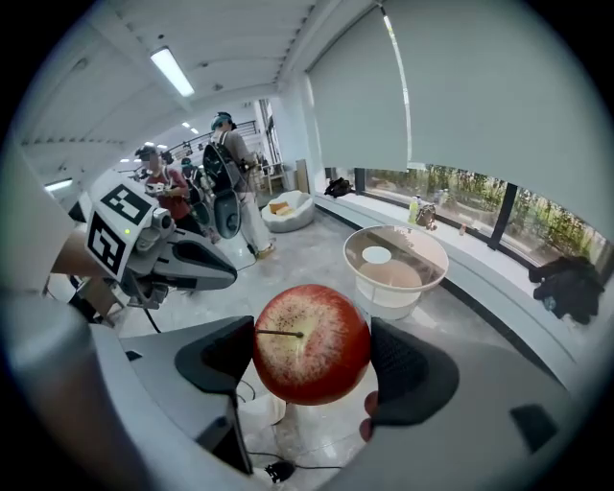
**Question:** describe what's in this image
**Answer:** A gripper holds an apple in a bright room with a white round table, a second device with black-and-white markers on the left, people wearing backpack-like gear behind it, and a row of windows with blinds on the right.

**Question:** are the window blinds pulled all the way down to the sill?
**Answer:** no, only partway down

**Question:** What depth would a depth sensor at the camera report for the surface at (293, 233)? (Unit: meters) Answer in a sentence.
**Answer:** The z-distance from the camera to the surface at (293, 233) is 2.33 meters.

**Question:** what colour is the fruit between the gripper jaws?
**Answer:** red, with a yellowish patch

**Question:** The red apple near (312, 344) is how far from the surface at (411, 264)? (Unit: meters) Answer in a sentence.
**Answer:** The vector from the surface at (411, 264) to the red apple near (312, 344) has a length of 0.88 meters.

